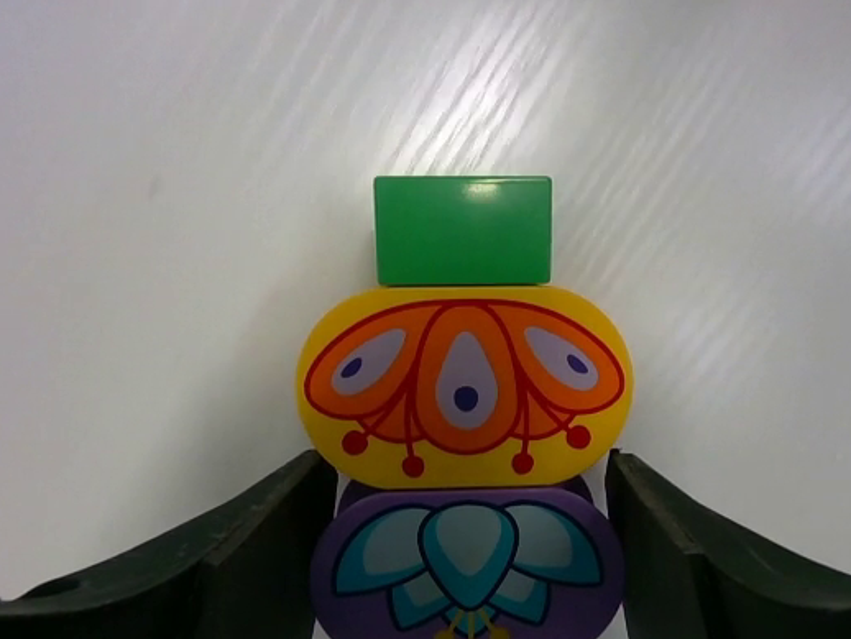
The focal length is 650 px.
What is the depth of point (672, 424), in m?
0.163
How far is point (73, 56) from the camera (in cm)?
13.4
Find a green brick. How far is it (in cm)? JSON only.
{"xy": [449, 230], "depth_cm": 10.3}
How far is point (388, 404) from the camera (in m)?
0.108
